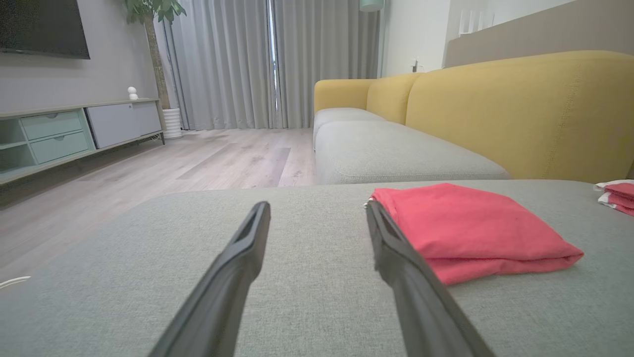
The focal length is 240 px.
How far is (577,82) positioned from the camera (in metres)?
0.575

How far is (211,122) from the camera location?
142.99 inches

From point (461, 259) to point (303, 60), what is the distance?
3648 mm

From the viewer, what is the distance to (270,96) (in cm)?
352.1

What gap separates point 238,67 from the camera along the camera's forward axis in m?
3.373

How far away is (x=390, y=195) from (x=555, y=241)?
18.3 centimetres

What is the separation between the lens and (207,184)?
1.540 m

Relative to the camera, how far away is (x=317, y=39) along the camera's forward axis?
3267mm

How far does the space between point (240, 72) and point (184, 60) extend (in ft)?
2.577

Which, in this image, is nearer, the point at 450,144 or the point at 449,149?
the point at 449,149

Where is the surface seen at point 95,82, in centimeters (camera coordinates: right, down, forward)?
(-202.7, -97.2, 211.6)

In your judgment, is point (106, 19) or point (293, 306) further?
point (106, 19)

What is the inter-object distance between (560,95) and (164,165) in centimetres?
229.0

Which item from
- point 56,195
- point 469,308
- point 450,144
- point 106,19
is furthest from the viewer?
point 106,19

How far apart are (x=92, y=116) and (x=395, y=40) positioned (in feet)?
9.584

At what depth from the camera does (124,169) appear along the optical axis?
1.831m

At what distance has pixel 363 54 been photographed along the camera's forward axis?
335.0 centimetres

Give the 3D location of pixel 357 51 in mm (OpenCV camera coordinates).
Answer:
(560, -1905, 3333)

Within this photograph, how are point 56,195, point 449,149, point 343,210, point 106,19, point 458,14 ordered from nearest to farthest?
point 343,210
point 449,149
point 56,195
point 458,14
point 106,19

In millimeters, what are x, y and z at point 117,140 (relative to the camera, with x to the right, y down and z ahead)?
(-1682, -409, 1977)

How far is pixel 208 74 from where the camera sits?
339.2cm

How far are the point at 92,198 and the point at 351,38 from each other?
3364 mm

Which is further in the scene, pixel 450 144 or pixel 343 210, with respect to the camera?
pixel 450 144
